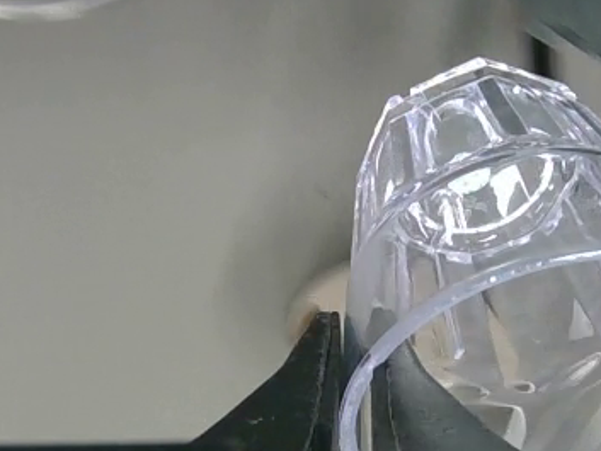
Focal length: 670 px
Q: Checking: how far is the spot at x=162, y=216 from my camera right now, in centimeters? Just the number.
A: 26.0
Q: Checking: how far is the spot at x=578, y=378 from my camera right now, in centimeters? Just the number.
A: 15.0
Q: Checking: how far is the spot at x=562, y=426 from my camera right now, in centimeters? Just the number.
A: 15.0
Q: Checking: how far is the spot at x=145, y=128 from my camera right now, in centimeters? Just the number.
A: 23.9
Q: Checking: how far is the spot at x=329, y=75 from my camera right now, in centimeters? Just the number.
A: 24.9
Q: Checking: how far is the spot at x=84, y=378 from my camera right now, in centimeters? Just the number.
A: 29.2
